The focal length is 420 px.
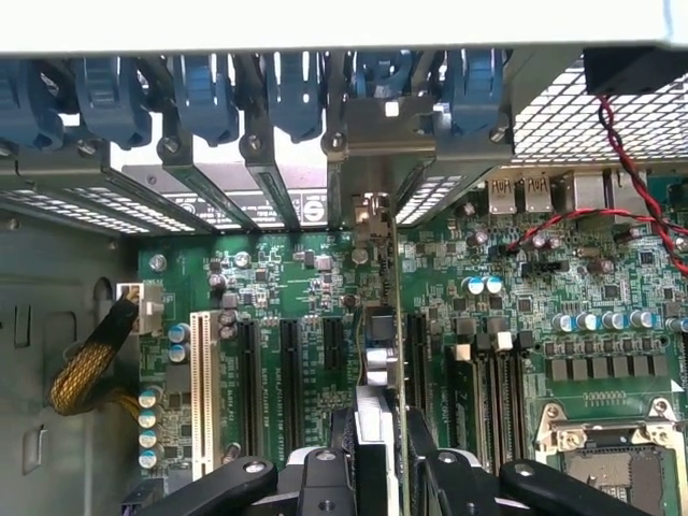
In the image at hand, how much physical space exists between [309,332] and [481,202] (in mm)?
107

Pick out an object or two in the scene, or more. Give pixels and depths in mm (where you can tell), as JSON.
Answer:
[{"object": "motherboard", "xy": [301, 281], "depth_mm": 212}, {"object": "gpu", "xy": [378, 355]}]

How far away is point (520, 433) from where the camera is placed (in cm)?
20.7

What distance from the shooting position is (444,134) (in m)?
0.105

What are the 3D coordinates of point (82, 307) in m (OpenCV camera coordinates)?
(-0.109, 0.019, 0.175)

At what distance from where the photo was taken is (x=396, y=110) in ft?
0.341

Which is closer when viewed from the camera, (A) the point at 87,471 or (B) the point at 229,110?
(B) the point at 229,110

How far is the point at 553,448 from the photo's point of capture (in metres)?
0.207

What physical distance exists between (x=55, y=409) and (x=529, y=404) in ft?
0.671

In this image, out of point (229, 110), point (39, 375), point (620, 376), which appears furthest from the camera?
point (620, 376)

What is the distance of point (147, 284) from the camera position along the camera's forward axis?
19.2cm

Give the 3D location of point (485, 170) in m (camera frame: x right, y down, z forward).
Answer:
(0.040, -0.026, 0.119)

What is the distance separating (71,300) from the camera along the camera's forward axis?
6.62 inches

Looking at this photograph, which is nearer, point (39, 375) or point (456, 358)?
point (39, 375)

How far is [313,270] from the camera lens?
0.700ft

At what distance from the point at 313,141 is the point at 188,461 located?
173mm

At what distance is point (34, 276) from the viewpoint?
148 millimetres

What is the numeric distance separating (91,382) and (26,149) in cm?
7.8
